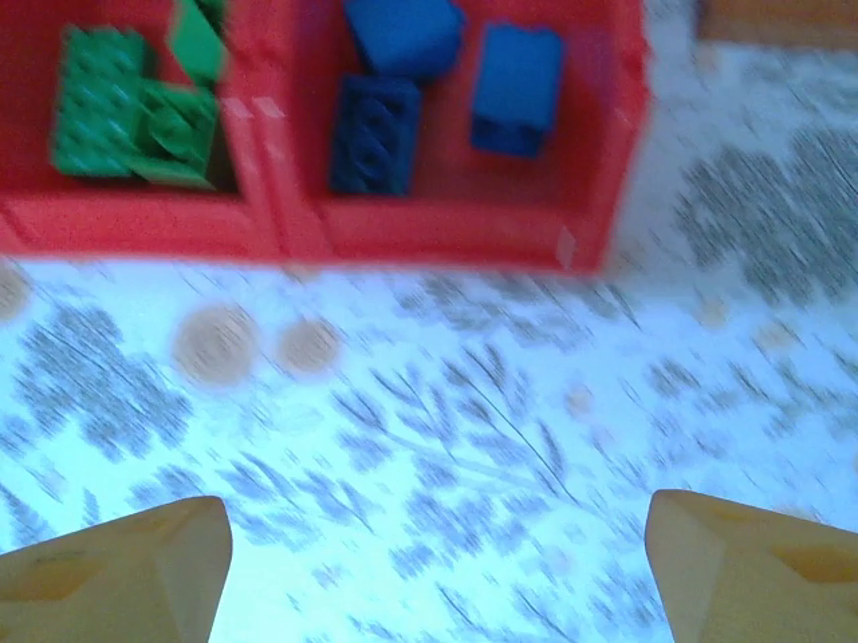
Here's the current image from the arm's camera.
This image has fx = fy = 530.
A gripper closing on the blue lego seen at (514, 113) needs an opening of about 3.2 cm.
In camera coordinates, the blue brick seen at (406, 39) has a depth of 20.8 cm.
The 3D distance between the green brick seen at (197, 47) and the green lego seen at (105, 60) comes to 4.1 cm.
